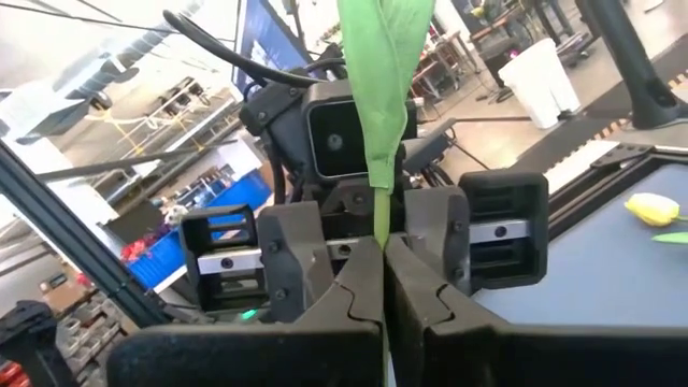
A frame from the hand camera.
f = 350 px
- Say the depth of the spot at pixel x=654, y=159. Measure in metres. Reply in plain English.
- It's about 0.50 meters away.
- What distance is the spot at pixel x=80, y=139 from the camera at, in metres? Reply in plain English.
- Approximately 4.05 meters.
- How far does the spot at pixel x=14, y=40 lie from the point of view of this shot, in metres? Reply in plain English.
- 2.95 meters.
